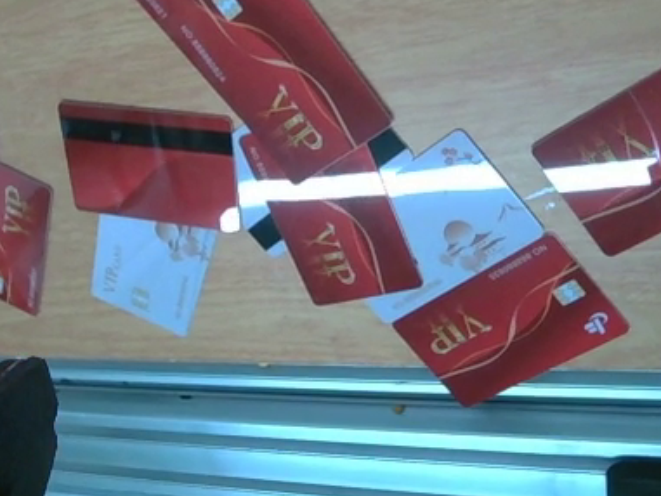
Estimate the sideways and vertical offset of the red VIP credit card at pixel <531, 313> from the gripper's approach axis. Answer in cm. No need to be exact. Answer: You'd move 7 cm right and 11 cm down.
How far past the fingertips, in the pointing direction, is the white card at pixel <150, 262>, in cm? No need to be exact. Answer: Around 20 cm to go.
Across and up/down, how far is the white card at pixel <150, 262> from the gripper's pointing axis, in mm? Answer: Go 104 mm left and 118 mm down.
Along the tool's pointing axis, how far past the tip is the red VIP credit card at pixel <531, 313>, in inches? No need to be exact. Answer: Roughly 6 in.
